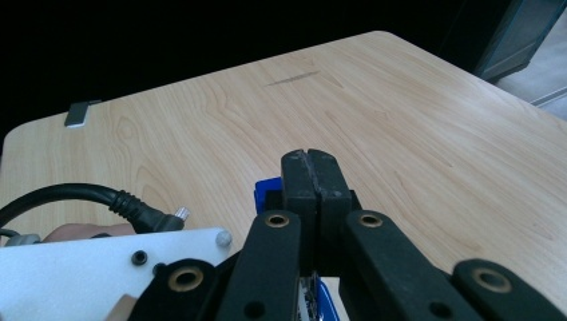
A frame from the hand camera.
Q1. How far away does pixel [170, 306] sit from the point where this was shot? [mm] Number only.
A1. 50

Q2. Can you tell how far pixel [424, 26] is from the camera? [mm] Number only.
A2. 1130

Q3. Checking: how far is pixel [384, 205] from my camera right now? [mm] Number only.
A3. 268

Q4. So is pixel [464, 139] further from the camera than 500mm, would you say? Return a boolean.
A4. false

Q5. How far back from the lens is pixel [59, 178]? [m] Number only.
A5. 0.29

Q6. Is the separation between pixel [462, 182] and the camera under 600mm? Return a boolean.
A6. true

